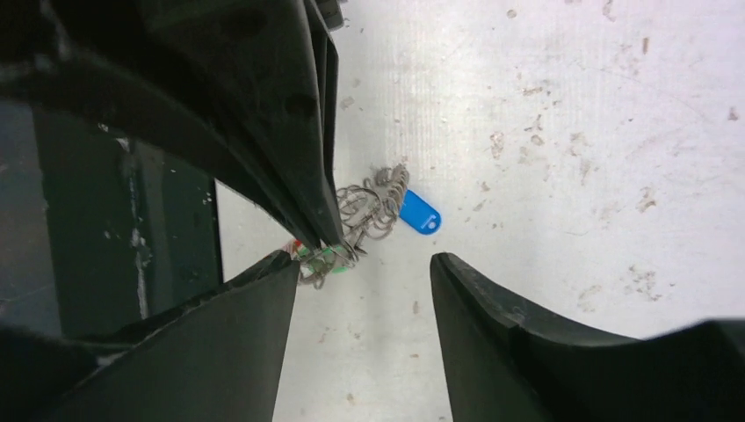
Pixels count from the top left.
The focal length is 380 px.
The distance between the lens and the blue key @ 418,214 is 11.7 in.
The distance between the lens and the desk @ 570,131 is 11.9 in.
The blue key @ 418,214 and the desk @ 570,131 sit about 5.5 in from each other.
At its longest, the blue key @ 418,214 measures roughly 1.4 in.
